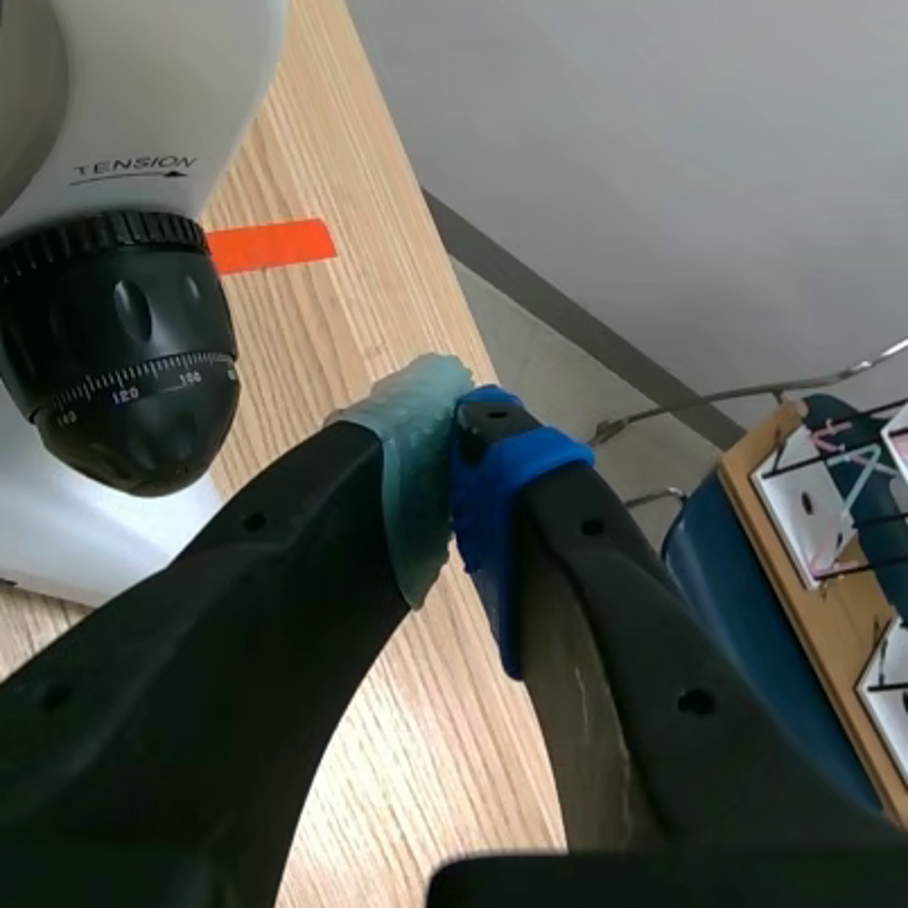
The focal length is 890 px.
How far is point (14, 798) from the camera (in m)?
0.054
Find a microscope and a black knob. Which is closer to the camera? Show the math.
Microscope: pixel (39, 46), depth ≈ 14.8 cm
Black knob: pixel (100, 306), depth ≈ 19.4 cm
Comparison: 14.8 < 19.4
Answer: microscope
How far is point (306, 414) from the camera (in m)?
0.388
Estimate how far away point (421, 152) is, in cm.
132.1
